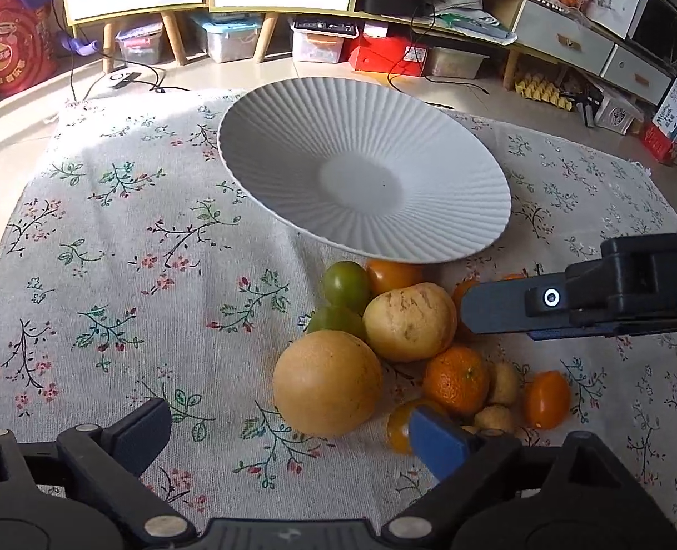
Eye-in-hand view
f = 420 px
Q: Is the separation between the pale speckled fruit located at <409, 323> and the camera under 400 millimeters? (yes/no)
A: Yes.
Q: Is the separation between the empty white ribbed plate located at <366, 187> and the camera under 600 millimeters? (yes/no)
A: Yes.
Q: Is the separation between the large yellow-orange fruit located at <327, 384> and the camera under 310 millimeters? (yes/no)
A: Yes.
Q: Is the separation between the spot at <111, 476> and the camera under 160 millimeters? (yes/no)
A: Yes.
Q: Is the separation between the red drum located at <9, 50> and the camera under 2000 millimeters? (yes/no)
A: Yes.
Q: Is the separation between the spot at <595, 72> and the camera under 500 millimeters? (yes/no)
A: No.
